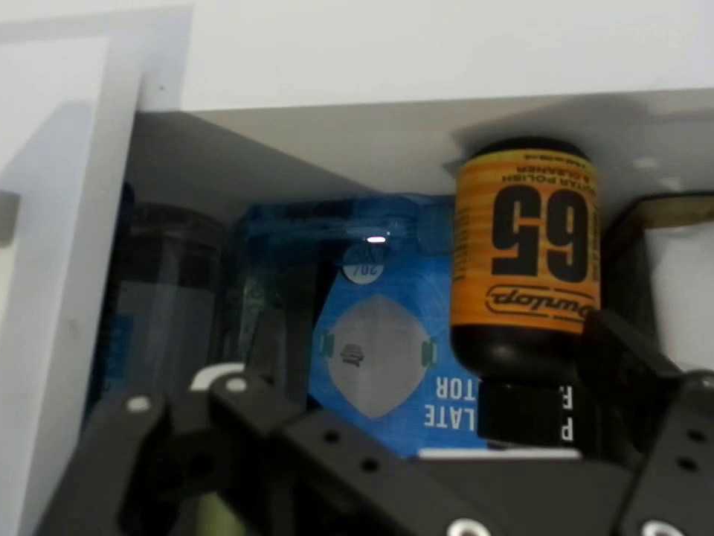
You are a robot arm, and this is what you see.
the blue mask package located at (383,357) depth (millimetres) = 249
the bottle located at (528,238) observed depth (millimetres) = 171
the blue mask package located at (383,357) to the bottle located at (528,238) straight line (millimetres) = 101
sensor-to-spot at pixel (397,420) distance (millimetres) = 243
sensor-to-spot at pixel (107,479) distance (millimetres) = 86
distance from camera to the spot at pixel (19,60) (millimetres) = 170
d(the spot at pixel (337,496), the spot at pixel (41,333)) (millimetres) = 108
